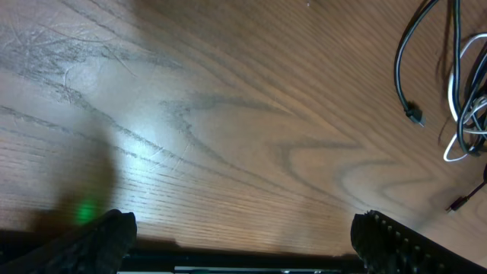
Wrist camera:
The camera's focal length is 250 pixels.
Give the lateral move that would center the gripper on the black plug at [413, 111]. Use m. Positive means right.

0.185

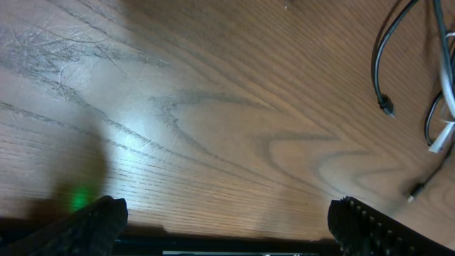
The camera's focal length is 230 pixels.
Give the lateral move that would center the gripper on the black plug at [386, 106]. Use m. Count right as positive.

0.187

